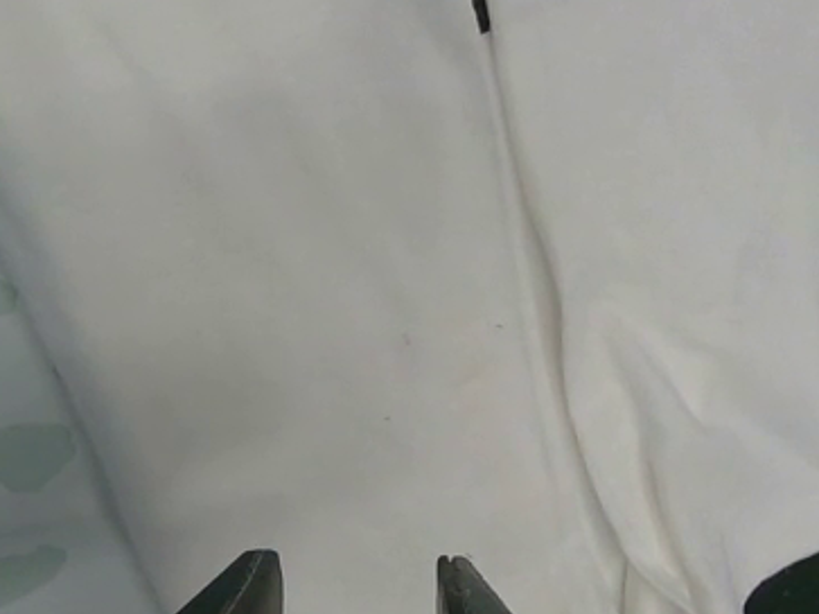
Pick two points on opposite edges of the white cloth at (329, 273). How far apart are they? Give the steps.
Physical size ≈ 10.8 cm
Opposite edges: (72, 398), (513, 185)
Size in pixels = sqrt((513 - 72)^2 + (398 - 185)^2) = 490 px
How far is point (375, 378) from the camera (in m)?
0.205
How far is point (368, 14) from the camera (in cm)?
17.5
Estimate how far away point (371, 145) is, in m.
0.185
